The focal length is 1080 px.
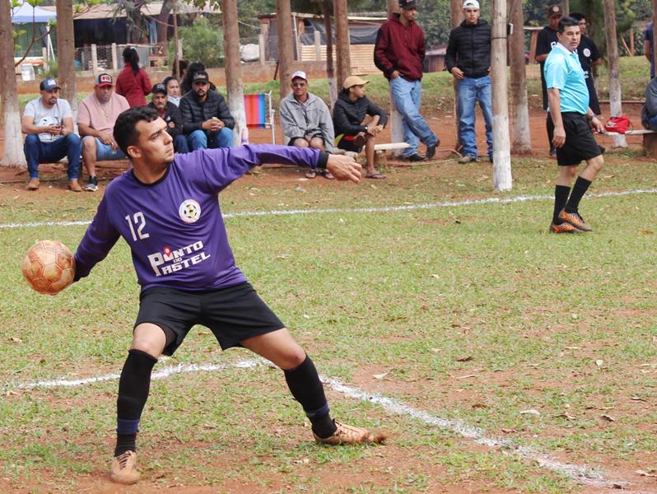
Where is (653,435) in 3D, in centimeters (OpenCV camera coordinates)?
(156, 91, 520)

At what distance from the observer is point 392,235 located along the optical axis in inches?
448

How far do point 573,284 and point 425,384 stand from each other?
9.46 ft

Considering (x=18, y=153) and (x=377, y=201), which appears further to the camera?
(x=18, y=153)

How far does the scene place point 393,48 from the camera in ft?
54.9

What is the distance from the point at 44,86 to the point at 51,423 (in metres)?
9.94

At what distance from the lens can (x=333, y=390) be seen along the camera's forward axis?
6176 mm

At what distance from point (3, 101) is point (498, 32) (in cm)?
763

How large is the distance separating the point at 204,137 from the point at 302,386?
10353 millimetres

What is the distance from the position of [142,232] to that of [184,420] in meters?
1.21

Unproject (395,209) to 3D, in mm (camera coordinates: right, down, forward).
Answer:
(828, -462, 13359)

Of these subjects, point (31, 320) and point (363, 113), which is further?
point (363, 113)

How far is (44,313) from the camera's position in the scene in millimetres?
8234

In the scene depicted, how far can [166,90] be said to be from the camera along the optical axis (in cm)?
1579

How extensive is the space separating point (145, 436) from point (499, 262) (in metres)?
4.96

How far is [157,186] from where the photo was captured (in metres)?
5.04

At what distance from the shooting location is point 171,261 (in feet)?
16.5

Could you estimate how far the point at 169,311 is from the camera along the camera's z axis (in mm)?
4938

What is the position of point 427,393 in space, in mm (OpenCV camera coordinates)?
(557, 821, 6082)

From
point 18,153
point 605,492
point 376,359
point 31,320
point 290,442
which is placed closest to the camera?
point 605,492

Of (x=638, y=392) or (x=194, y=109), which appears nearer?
(x=638, y=392)

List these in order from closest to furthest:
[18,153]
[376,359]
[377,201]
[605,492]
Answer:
[605,492]
[376,359]
[377,201]
[18,153]

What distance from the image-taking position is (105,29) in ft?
177
